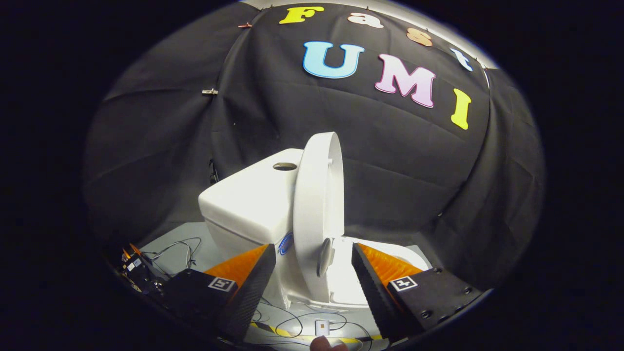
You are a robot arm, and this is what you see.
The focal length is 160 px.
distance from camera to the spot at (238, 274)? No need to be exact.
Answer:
82 millimetres
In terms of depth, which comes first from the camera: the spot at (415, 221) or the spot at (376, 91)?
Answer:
The spot at (376, 91)
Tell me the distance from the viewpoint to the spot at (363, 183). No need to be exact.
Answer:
912 millimetres
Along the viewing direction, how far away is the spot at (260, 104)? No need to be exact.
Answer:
752 millimetres
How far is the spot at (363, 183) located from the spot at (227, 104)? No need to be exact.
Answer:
994 millimetres
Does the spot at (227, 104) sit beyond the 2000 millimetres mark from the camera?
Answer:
No
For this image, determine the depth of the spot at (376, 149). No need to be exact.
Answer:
793 millimetres
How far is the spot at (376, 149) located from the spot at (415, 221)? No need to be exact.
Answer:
782 millimetres
